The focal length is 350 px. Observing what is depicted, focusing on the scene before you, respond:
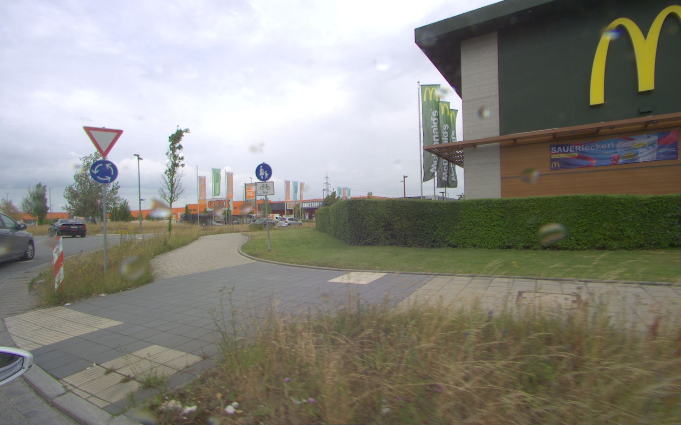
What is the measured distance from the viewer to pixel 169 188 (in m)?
19.3

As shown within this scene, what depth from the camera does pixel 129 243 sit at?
13.3 m

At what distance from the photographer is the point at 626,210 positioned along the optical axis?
8477 millimetres

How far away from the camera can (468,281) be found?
6389 millimetres

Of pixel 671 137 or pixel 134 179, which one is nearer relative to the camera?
pixel 134 179

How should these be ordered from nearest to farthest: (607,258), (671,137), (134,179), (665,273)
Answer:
(665,273) → (607,258) → (134,179) → (671,137)

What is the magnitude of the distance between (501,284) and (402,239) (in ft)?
19.6

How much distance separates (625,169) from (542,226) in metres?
6.80

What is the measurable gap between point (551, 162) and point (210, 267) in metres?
13.7

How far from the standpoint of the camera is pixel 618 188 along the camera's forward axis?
43.8 ft

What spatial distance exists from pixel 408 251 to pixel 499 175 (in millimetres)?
7462

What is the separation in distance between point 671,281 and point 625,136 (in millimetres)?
10295

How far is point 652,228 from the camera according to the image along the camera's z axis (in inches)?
327

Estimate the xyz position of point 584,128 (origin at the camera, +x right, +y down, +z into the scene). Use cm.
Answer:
(912, -327, 1303)

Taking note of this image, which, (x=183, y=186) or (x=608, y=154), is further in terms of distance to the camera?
(x=183, y=186)

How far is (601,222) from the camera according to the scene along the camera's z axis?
28.8 feet

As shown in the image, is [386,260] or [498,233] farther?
[498,233]

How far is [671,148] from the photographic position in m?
12.5

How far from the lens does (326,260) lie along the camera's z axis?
9351mm

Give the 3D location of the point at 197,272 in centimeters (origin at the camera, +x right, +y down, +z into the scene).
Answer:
(-353, 127, 854)

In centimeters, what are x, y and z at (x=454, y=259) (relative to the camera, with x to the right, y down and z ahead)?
(286, 98, 876)

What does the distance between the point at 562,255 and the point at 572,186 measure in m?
7.11

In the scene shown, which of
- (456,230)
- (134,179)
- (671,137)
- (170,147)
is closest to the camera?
(134,179)
